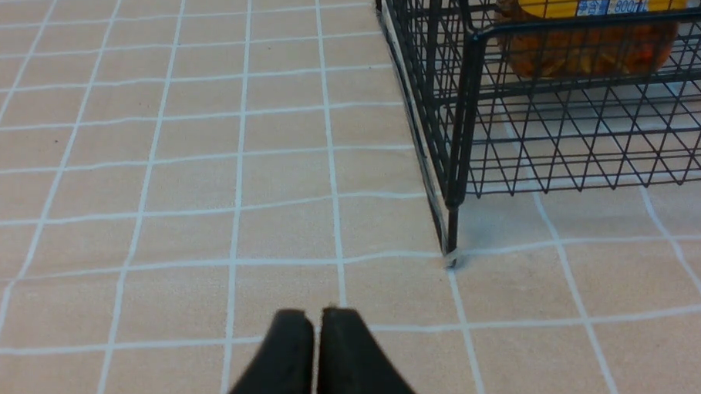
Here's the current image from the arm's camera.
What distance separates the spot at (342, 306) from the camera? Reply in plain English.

Looks like 29.2 cm.

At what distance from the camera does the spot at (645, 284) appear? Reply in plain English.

Around 30.1 cm.

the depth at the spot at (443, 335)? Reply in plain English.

It's 28.1 cm away.

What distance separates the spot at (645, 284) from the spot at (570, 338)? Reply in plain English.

Estimated: 4.7 cm.

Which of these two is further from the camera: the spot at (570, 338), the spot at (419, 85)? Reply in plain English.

That's the spot at (419, 85).

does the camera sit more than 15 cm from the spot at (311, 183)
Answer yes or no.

yes

